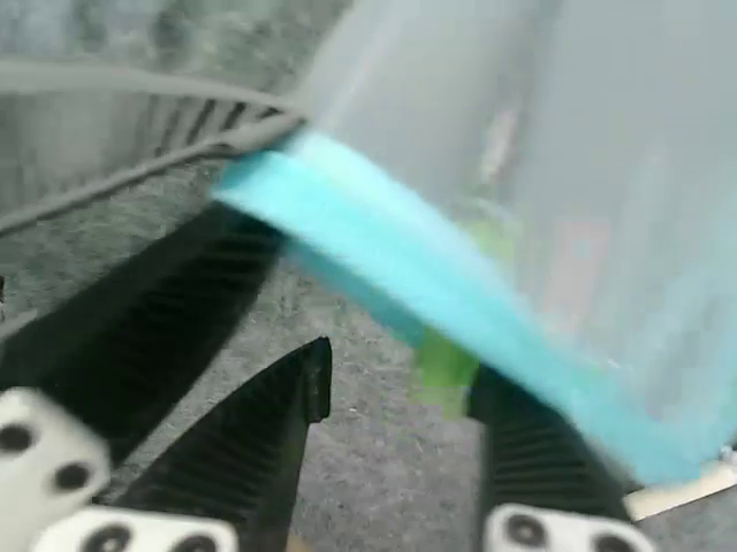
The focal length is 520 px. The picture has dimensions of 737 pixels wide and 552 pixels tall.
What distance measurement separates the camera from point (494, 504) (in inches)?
3.23

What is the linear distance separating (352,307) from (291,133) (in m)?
0.125

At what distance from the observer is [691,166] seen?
20.1cm

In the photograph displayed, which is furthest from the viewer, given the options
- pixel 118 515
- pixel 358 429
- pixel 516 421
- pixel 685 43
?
pixel 358 429

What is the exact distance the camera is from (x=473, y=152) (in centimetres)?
19.5

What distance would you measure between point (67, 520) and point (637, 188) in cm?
20.6

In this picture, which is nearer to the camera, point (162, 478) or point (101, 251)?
point (162, 478)

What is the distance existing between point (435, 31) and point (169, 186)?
114 millimetres

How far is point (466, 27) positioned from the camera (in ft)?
0.587

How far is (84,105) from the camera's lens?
86mm

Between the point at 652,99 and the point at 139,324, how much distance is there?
190mm

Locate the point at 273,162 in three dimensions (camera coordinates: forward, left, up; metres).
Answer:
(0.102, 0.021, 0.022)

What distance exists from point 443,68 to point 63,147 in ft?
0.438

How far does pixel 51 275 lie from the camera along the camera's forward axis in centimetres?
21.7

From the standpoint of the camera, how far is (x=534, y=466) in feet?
0.297

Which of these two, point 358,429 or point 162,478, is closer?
point 162,478

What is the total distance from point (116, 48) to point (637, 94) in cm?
18.6

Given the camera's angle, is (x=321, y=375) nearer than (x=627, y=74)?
Yes

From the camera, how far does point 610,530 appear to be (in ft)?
0.256

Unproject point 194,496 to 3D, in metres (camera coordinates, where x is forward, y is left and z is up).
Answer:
(0.080, 0.028, -0.034)

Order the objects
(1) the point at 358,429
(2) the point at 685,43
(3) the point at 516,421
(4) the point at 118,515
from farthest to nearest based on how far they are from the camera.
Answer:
(1) the point at 358,429 → (2) the point at 685,43 → (3) the point at 516,421 → (4) the point at 118,515

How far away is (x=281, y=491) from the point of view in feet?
0.305

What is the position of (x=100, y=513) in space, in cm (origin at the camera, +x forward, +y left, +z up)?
(7.2, 3.8, -3.3)
